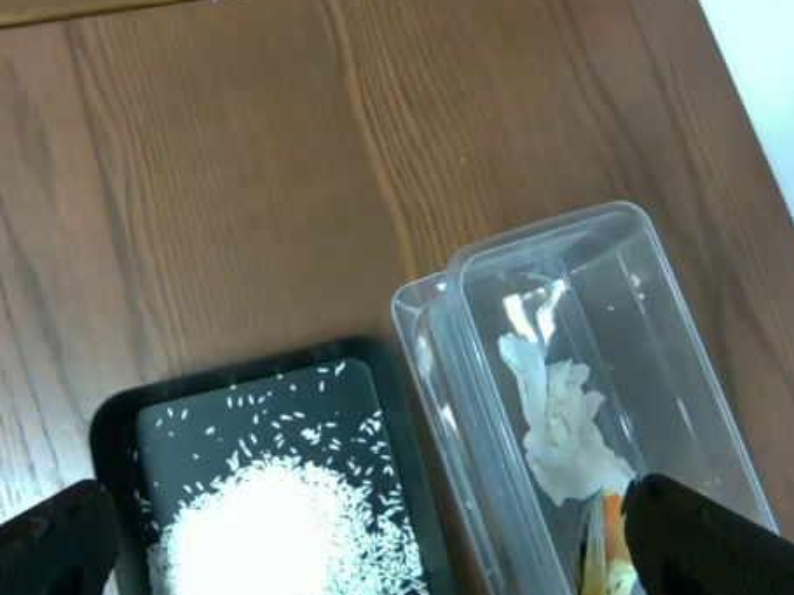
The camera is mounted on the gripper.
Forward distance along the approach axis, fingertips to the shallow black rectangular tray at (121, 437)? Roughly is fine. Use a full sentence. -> Moving straight along its axis, the tool tip reaches the level of the shallow black rectangular tray at (121, 437) after 22 centimetres.
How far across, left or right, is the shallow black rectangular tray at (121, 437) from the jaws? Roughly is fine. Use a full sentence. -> The lateral offset of the shallow black rectangular tray at (121, 437) from the gripper fingertips is 16 centimetres left.
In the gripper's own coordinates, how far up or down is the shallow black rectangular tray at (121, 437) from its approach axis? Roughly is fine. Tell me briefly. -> Move the gripper 16 centimetres down.
